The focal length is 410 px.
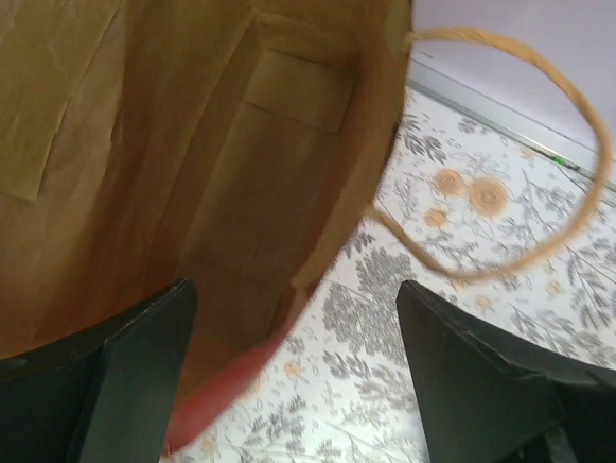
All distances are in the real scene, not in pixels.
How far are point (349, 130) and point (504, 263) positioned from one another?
20.0cm

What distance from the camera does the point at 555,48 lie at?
32.9 cm

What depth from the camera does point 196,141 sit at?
392 mm

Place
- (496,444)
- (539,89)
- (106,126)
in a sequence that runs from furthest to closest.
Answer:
(539,89)
(106,126)
(496,444)

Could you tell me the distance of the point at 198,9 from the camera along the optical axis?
1.031 feet

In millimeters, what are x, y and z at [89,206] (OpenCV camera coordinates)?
(-133, -15, 248)

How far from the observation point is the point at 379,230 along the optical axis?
1.354 ft

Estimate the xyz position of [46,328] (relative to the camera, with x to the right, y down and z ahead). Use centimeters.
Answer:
(-15.5, 5.7, 24.0)

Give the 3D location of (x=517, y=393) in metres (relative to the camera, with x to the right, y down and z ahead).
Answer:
(0.035, 0.027, 0.067)

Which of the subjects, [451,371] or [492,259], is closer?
[451,371]

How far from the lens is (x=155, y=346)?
10.6 centimetres

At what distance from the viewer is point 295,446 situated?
1.264ft

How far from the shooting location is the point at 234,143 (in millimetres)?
429

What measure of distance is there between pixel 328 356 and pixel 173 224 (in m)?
0.20

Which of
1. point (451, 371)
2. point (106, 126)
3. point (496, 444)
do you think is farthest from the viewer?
point (106, 126)

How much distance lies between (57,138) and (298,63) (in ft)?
0.93

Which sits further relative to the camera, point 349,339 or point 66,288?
point 349,339

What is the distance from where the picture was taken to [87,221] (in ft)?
0.82

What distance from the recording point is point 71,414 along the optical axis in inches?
2.67

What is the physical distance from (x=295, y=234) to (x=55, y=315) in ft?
0.73

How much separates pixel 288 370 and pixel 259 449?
0.259ft

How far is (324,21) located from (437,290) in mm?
268

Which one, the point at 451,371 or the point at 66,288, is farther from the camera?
the point at 66,288
